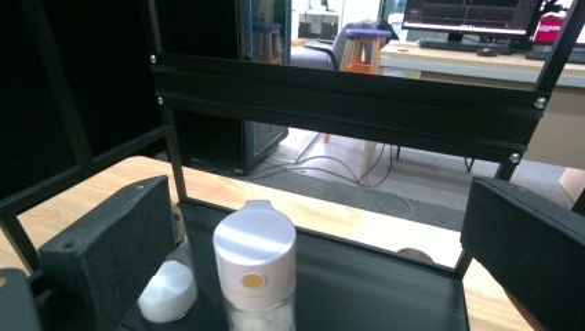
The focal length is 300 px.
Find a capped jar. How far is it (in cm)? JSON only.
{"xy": [254, 266], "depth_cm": 19.4}
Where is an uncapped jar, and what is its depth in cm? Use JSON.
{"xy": [166, 290], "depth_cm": 26.7}
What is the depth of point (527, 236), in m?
0.070
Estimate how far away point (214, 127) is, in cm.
151.4
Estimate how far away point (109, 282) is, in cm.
6.3
